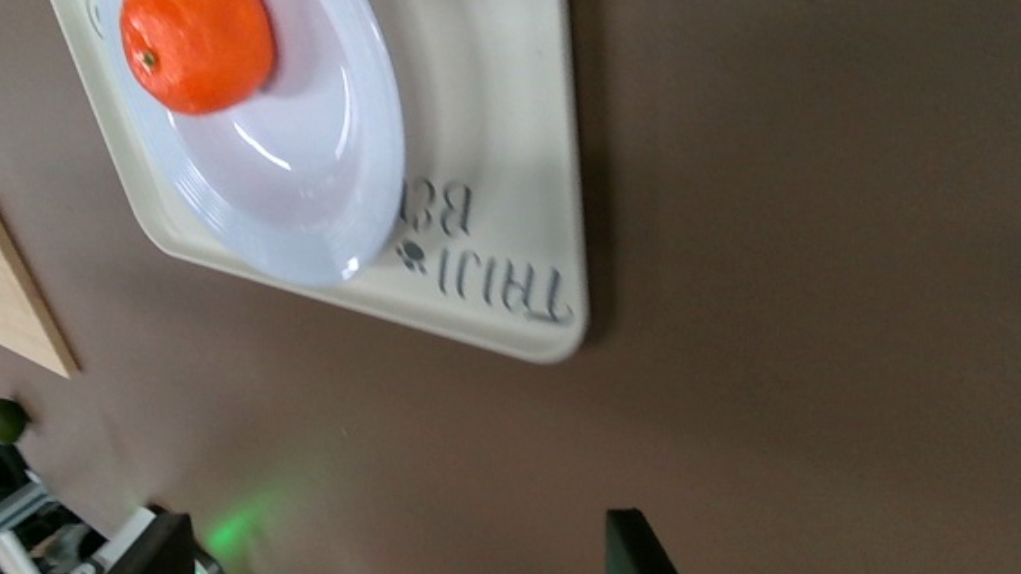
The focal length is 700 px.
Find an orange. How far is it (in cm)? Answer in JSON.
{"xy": [193, 20], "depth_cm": 31.8}
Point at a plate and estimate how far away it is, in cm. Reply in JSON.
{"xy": [289, 174], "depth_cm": 40.6}
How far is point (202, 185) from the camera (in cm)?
47.1
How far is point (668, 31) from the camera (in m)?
0.24
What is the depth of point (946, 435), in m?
0.25
